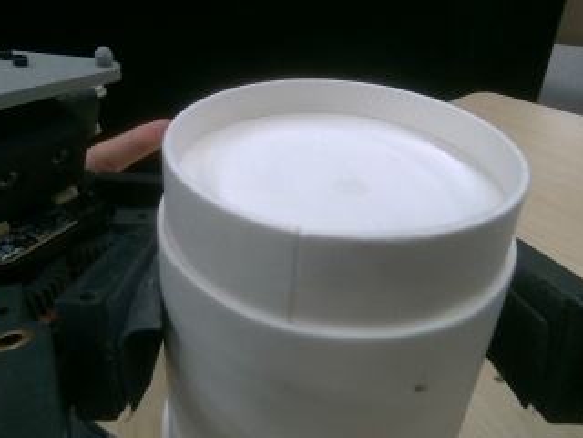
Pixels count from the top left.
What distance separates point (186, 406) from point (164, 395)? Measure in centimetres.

About 19.7 cm apart.

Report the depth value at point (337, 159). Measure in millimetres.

It's 78 mm away.

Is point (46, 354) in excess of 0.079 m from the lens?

no

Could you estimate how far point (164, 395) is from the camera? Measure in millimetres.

Estimated at 246 mm.

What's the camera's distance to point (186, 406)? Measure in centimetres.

I'd estimate 7.4 cm.

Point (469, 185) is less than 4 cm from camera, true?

no

